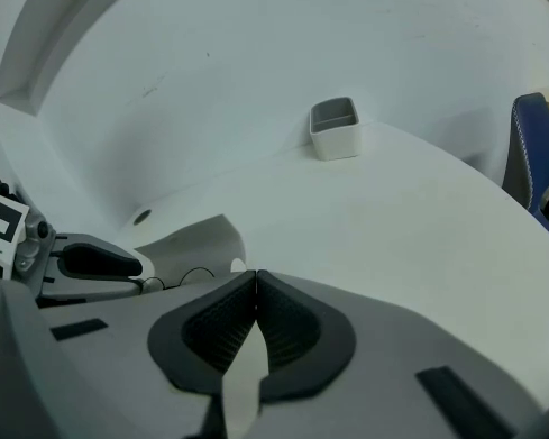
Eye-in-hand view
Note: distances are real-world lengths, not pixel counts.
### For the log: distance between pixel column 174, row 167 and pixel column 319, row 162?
approximately 372 millimeters

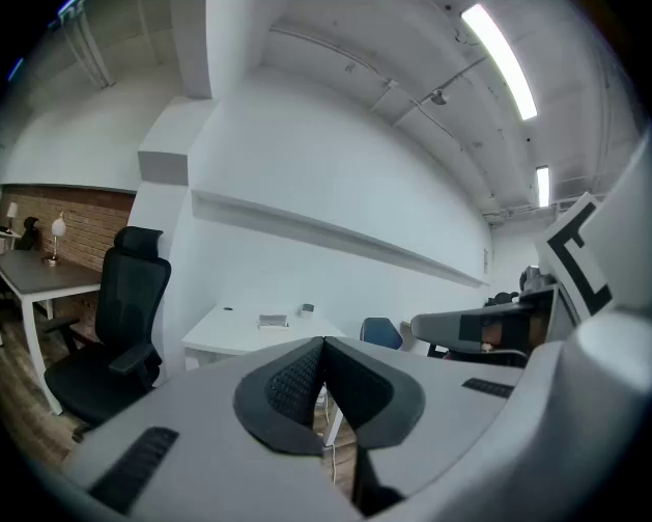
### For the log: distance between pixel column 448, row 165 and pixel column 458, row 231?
approximately 1044 millimeters

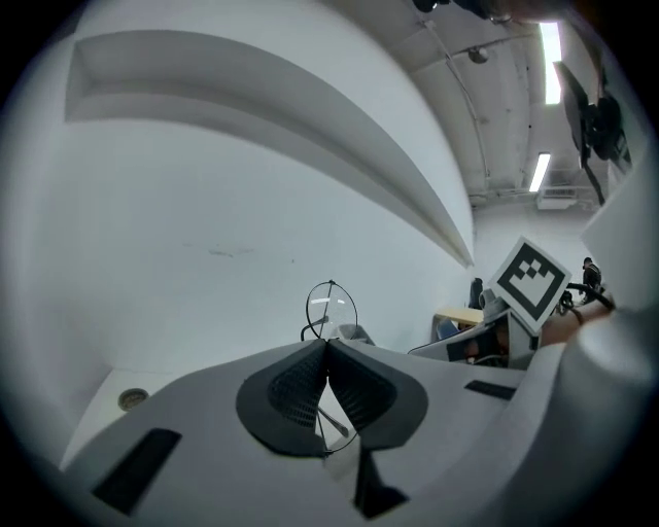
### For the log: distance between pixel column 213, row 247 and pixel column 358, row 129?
approximately 476 millimeters

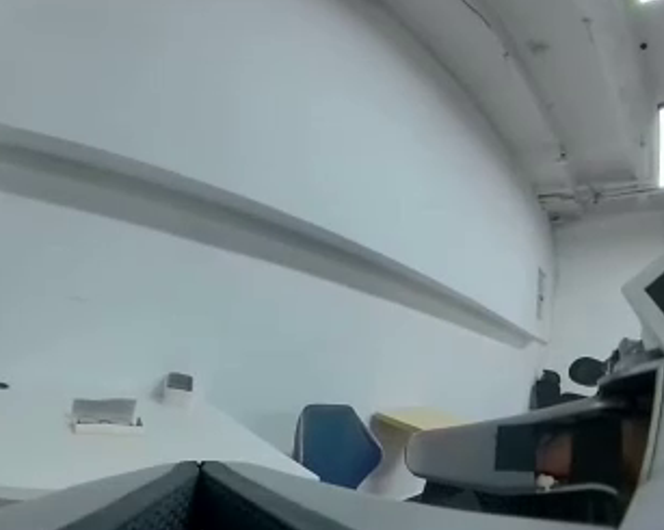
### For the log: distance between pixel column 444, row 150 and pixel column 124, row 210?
approximately 1811 millimeters

